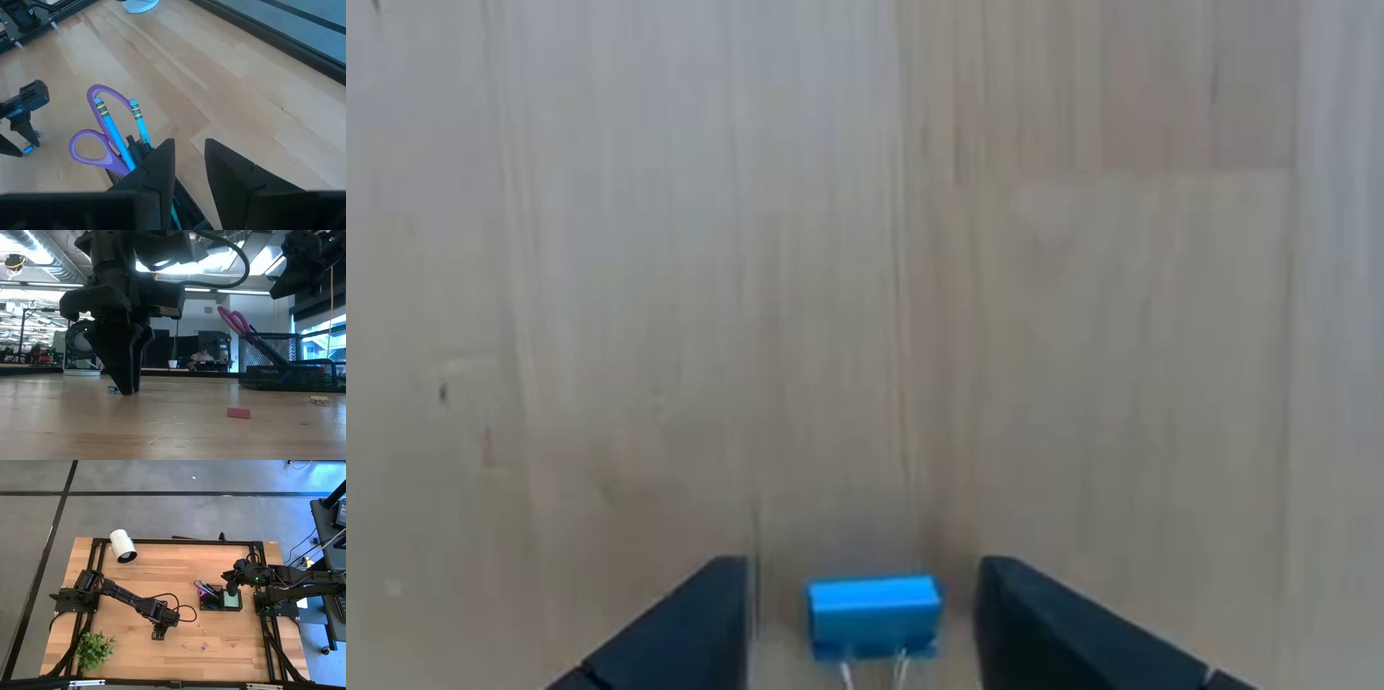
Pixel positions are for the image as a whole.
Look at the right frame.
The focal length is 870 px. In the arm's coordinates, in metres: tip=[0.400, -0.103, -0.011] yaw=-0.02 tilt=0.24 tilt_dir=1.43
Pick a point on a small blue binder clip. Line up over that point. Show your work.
Small blue binder clip: pixel (874, 619)
Where the gripper would land: (840, 595)
Error right in the image ~ 0.003 m
Error up in the image ~ -0.002 m
Image right, in the arm's axes = (cos(yaw), sin(yaw)) = (cos(-0.02), sin(-0.02)) = (1.000, -0.020)
Image up, in the arm's axes = (-sin(yaw), cos(yaw)) = (0.020, 1.000)
Move = error right * image right + error up * image up = 0.003 * (1.000, -0.020) + (-0.002) * (0.020, 1.000) = (0.003, -0.002) m
Target = tip + move = (0.400, -0.103) + (0.003, -0.002) = (0.403, -0.105) m
Length of the move = sqrt(0.003**2 + (-0.002)**2) = 0.004 m
Lined up before the move (within 0.02 m)? 0.004 < 0.02, so yes
